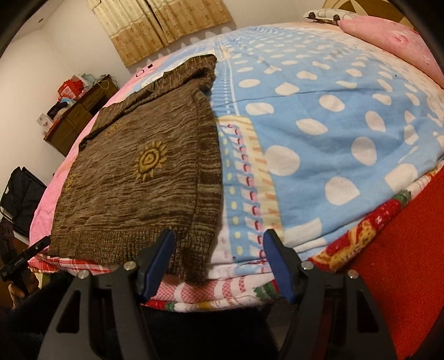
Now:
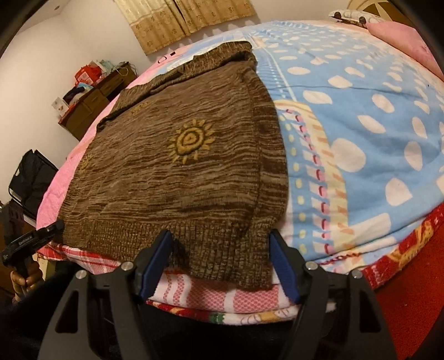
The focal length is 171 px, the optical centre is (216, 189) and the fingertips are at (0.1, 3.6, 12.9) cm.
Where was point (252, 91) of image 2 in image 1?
[199, 111]
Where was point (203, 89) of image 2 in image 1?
[165, 110]
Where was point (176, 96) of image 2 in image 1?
[143, 117]
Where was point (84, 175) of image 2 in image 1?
[70, 192]
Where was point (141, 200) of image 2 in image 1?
[114, 212]
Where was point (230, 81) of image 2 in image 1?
[186, 101]
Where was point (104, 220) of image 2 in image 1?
[87, 231]
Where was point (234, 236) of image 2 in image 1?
[175, 238]
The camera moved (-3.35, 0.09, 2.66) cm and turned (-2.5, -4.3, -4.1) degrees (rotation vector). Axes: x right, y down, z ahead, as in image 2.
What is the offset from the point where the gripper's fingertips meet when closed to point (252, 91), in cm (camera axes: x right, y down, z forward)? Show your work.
In image 1: (199, 111)
Lens distortion: too large to triangulate
Depth ≈ 13.9 cm
Right of the camera ≈ 3.4 cm
Down from the camera ≈ -9.3 cm
Offset = (right, down, depth) - fingertips = (3.4, -9.3, 13.9) - (0.1, 3.6, 12.9) = (3.3, -12.9, 1.0) cm
Between the fingers? no
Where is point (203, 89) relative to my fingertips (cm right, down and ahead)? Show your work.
In image 1: (165, 110)
Lens distortion: too large to triangulate
Depth ≈ 19.2 cm
Right of the camera ≈ -1.6 cm
Down from the camera ≈ -12.9 cm
Offset = (right, down, depth) - fingertips = (-1.6, -12.9, 19.2) - (0.1, 3.6, 12.9) = (-1.7, -16.5, 6.3) cm
Between the fingers? no
